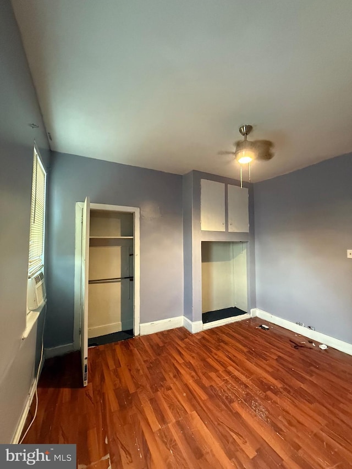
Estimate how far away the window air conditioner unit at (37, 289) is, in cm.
170.0
